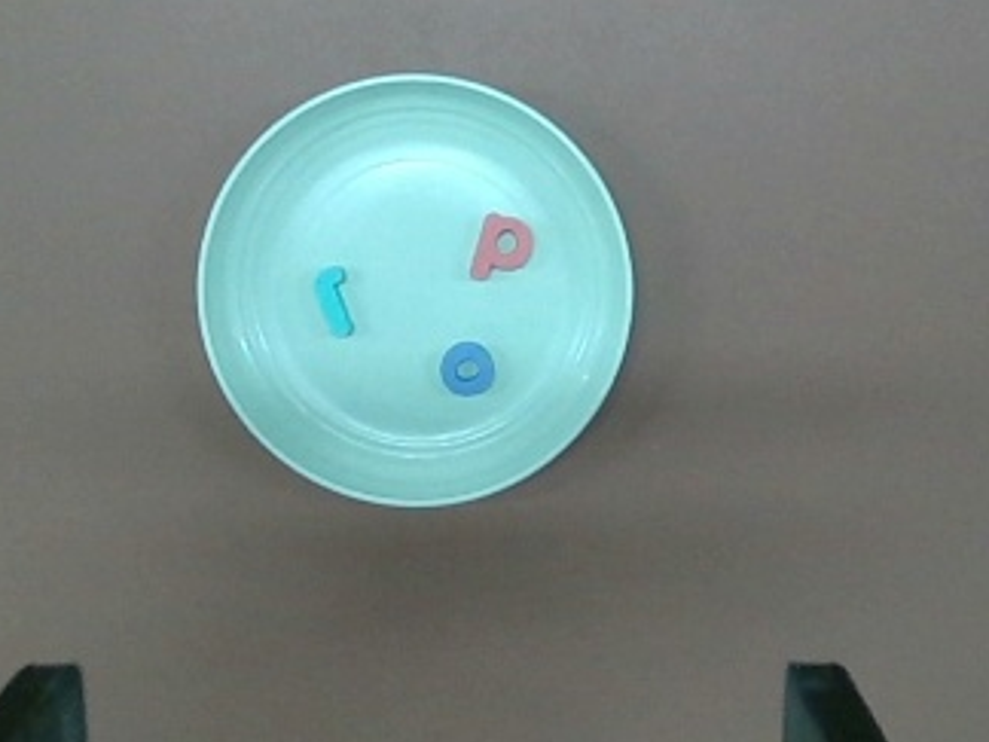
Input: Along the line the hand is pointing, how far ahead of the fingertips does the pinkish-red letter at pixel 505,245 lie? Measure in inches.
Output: 15.5 inches
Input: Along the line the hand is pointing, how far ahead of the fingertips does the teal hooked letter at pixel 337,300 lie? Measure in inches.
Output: 15.3 inches
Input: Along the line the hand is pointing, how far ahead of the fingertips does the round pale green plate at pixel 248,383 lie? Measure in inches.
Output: 14.9 inches
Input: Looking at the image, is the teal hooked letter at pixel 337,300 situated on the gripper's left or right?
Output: Left
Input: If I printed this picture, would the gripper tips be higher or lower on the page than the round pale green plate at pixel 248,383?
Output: Lower
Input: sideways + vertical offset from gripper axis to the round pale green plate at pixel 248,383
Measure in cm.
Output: Left: 11.2 centimetres, then down: 3.6 centimetres
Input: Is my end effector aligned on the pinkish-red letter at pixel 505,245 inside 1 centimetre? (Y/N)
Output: N
